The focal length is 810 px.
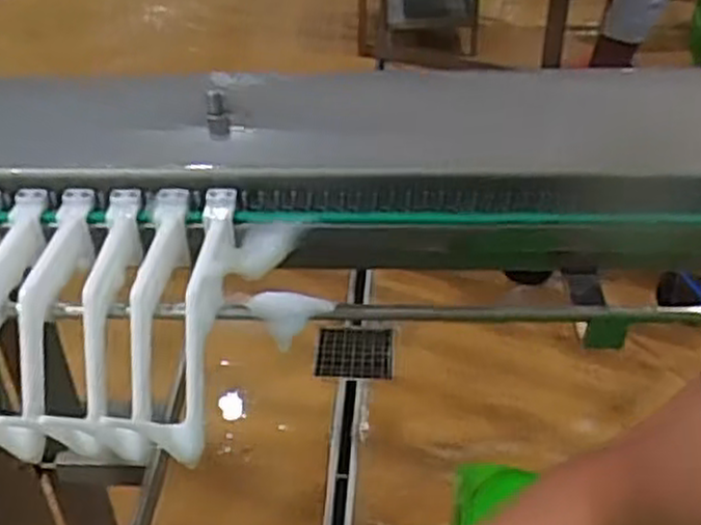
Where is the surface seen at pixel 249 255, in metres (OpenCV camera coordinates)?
(-0.078, -0.005, 0.624)

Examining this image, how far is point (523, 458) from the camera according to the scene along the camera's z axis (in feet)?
6.402

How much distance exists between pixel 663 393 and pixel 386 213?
170.7 cm

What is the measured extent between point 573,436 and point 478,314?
1579mm

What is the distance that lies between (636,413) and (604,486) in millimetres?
1867

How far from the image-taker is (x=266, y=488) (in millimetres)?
1810

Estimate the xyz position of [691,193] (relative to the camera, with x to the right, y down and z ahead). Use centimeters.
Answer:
(26.2, -5.3, 63.3)

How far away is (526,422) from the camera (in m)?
2.009

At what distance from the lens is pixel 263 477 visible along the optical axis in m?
1.827

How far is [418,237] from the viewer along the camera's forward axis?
641 millimetres

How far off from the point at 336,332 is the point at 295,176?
5.260 feet

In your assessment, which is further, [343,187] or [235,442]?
[235,442]

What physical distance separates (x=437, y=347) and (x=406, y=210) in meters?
1.658

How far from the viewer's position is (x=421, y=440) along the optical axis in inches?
76.10

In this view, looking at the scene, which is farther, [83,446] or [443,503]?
[443,503]

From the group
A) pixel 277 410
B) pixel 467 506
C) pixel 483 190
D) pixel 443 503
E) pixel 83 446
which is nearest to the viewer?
pixel 83 446

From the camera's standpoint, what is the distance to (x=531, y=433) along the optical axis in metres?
2.004

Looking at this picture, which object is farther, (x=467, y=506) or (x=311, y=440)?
(x=311, y=440)

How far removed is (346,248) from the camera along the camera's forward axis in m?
0.644

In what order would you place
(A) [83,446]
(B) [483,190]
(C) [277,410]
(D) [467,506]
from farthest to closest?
(C) [277,410]
(D) [467,506]
(B) [483,190]
(A) [83,446]

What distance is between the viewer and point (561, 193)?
63.5 centimetres

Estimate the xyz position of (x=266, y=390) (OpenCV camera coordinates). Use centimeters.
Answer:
(-21.3, 32.5, 205.5)

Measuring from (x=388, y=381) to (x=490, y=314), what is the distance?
1543mm
